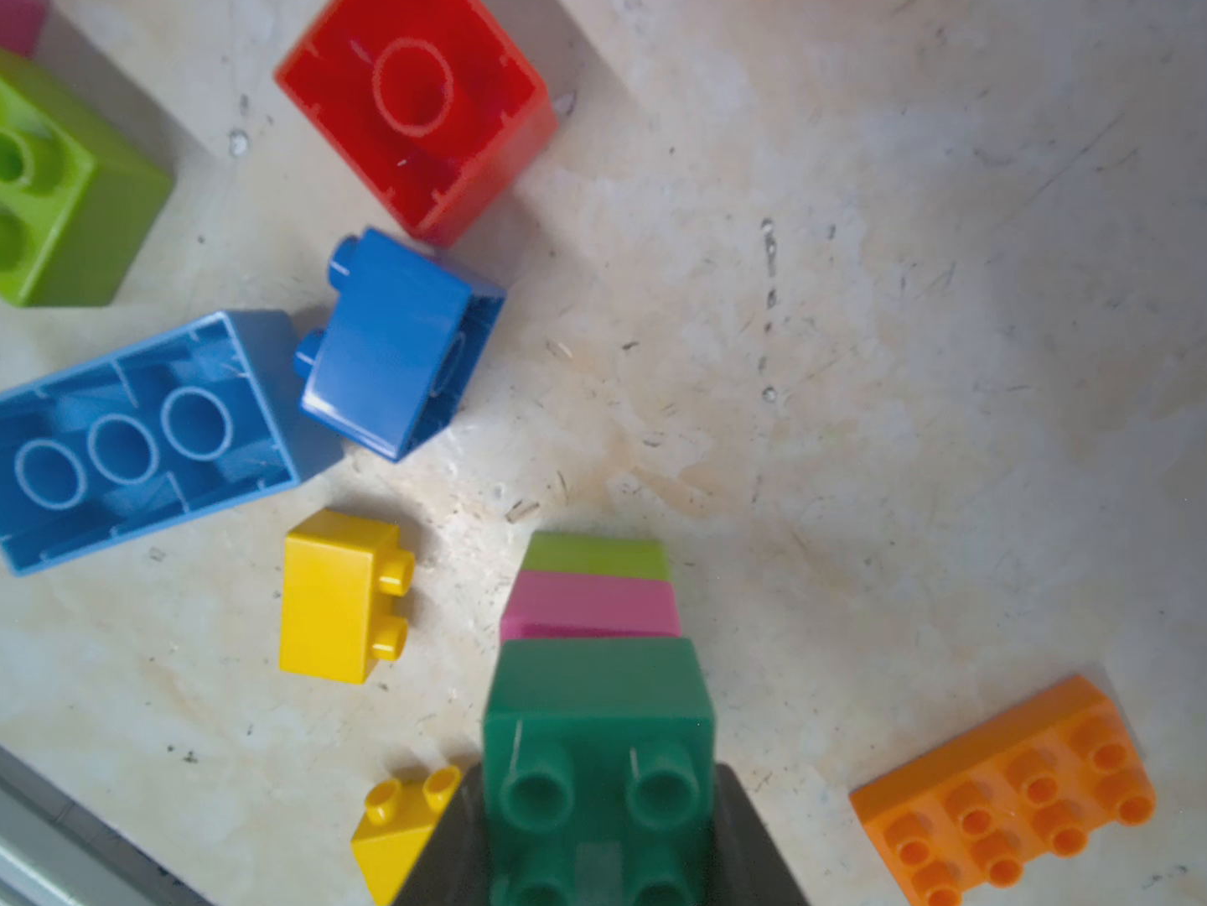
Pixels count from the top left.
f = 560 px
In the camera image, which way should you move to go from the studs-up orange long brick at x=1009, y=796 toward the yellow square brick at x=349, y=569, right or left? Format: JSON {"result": "left"}
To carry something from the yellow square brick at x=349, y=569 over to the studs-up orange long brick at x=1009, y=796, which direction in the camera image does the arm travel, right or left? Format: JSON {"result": "right"}
